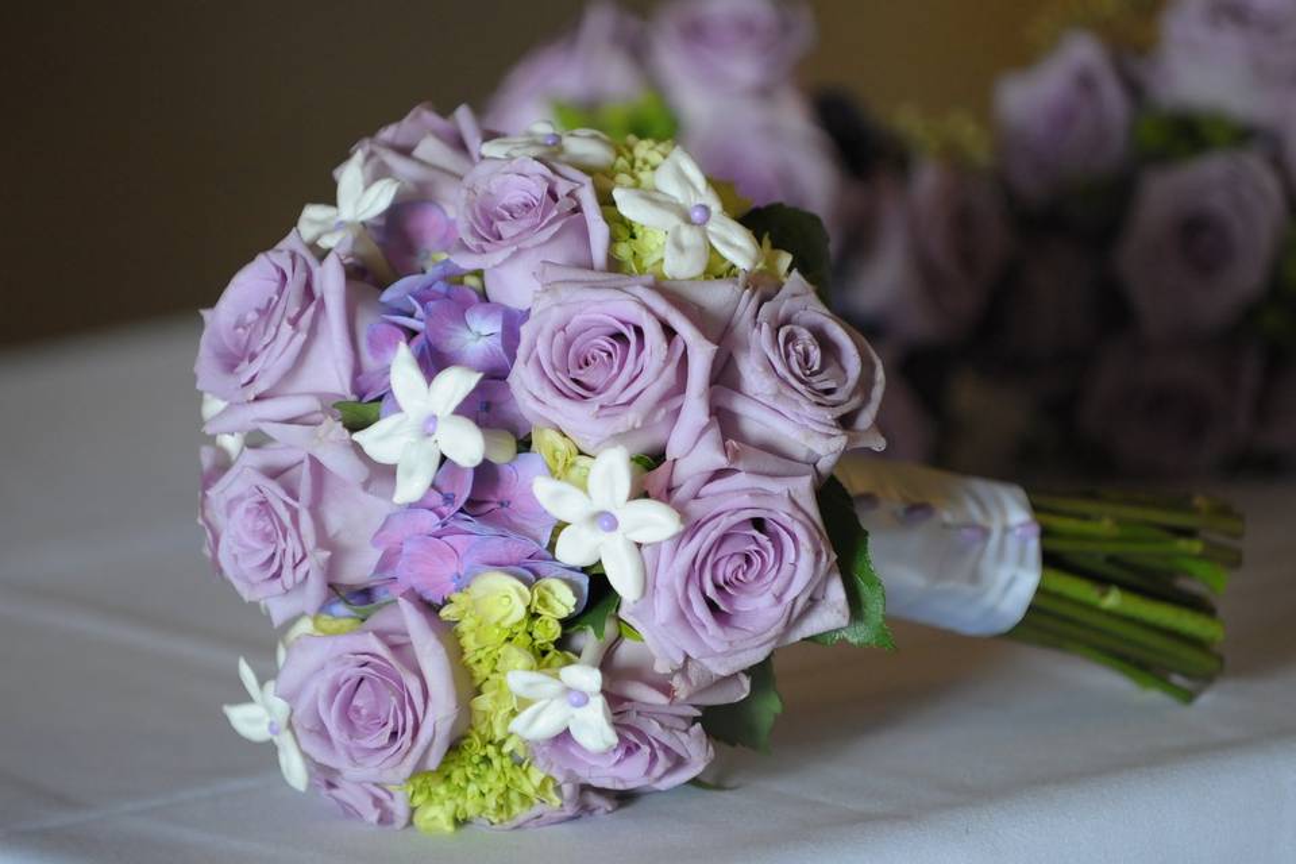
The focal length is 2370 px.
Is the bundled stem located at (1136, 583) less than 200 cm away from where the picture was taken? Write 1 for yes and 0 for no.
1
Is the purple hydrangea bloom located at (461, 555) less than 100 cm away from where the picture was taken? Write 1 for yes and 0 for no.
1
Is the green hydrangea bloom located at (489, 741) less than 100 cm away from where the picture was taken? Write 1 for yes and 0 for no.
1
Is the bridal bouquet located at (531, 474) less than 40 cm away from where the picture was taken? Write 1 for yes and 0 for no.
0
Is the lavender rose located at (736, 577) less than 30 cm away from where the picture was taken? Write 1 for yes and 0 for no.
0
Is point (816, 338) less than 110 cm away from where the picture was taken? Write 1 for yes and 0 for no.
1
